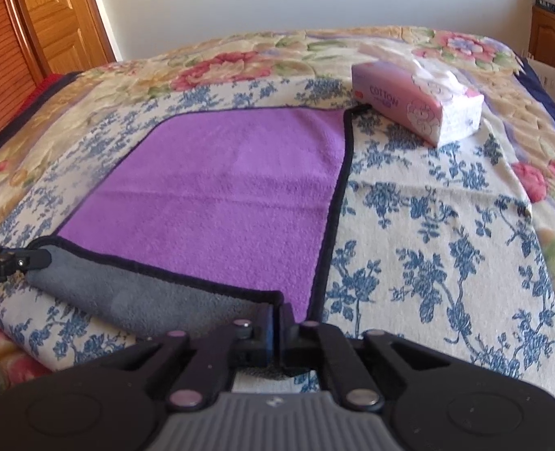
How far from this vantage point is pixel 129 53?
64.90 inches

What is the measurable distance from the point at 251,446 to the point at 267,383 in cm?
11.2

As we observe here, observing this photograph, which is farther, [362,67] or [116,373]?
[362,67]

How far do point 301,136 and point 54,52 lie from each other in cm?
177.2

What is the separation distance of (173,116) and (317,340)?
0.448 m

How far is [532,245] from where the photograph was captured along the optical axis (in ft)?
0.625

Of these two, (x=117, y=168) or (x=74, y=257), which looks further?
(x=117, y=168)

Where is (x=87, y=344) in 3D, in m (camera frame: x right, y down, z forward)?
(-0.148, 0.091, 0.186)

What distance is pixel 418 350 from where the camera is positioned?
72 millimetres

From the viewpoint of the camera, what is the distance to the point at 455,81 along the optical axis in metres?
0.259

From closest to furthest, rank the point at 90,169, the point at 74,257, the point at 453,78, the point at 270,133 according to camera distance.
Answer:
1. the point at 74,257
2. the point at 453,78
3. the point at 270,133
4. the point at 90,169

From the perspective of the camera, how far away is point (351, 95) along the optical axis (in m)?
0.416

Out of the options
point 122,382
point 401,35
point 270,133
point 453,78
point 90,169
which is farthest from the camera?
point 401,35

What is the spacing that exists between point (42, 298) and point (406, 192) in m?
0.359

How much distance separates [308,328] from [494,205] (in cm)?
23.6

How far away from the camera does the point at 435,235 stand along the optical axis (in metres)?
0.218

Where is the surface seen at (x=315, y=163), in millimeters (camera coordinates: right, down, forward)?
(37, -62, 292)

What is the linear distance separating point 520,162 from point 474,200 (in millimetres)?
176

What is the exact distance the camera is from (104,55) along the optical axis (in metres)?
1.529

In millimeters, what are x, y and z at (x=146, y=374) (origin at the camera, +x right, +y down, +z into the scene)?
(-32, 35, 61)

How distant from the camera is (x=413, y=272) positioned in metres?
0.198

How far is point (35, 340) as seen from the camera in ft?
0.621

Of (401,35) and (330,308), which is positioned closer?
(330,308)
